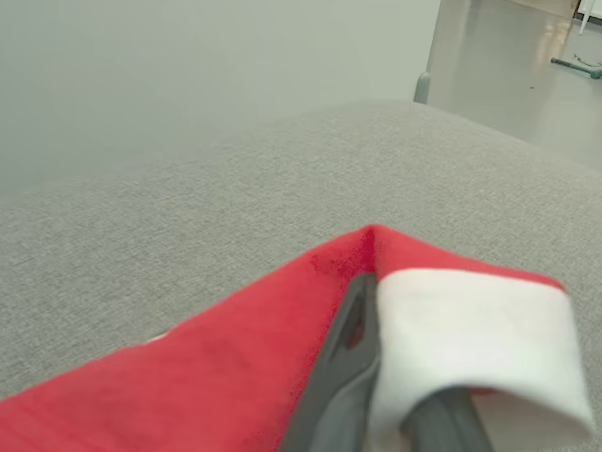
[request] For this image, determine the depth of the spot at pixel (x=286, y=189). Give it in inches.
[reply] Approximately 13.6 in.
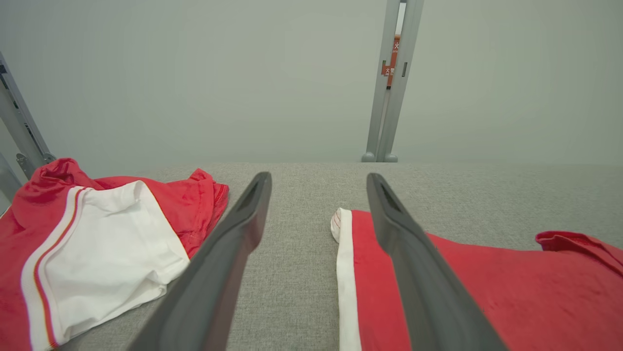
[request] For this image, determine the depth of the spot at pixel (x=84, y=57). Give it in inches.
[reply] Approximately 22.5 in.
